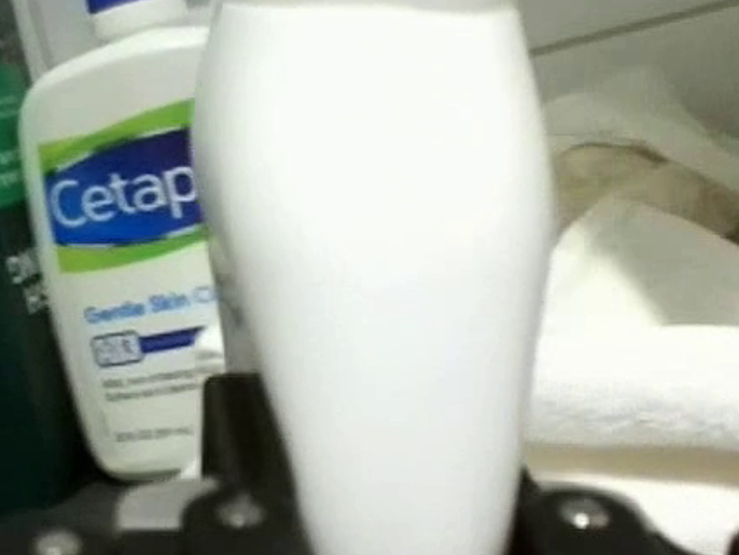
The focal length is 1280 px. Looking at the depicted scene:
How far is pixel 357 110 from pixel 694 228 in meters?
0.246

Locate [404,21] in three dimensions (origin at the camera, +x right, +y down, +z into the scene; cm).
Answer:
(0.3, -2.5, 12.9)

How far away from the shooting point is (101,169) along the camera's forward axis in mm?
391

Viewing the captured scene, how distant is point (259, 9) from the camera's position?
132mm

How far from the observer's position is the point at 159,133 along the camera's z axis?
386 millimetres

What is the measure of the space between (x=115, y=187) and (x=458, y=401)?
0.913 ft

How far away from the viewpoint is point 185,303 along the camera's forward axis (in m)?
0.396

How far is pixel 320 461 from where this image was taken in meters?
0.131

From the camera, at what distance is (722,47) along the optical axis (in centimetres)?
41.8

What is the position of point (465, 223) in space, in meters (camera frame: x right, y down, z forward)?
(0.009, -0.005, 0.129)

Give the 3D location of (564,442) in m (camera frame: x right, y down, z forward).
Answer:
(0.037, 0.033, 0.261)

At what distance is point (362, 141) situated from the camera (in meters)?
0.128

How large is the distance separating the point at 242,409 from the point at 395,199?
0.129 feet

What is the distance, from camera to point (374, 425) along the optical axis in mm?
129

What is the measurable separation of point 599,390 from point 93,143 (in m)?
0.196

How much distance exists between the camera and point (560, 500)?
0.138 metres
